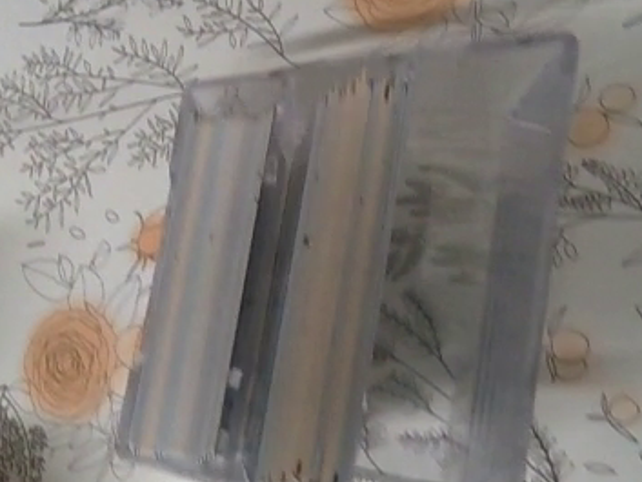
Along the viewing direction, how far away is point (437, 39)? 22.6 cm
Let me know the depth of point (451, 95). 21.9 cm
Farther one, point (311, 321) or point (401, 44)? point (401, 44)
